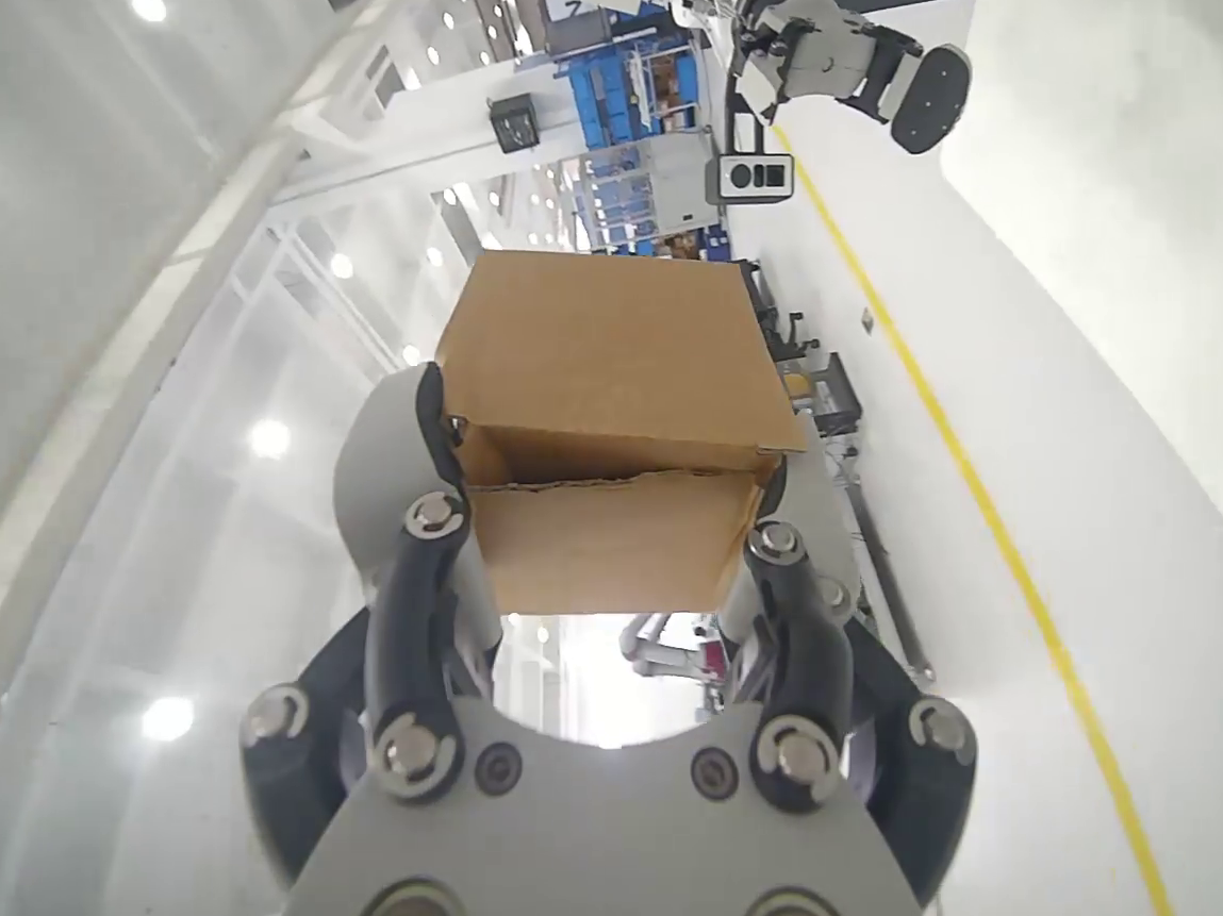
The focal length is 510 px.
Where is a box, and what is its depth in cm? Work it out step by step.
Pixel: (618, 398)
Edge pixels: (462, 432), (800, 432)
Size in the image = 800 - 462 = 338 px
True size ≈ 7.0 cm
Depth = focal length · true size / size in the image = 510 · 7.0 / 338 = 10.6 cm
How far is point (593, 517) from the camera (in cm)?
10.9
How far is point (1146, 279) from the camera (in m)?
0.399
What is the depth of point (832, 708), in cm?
6.4
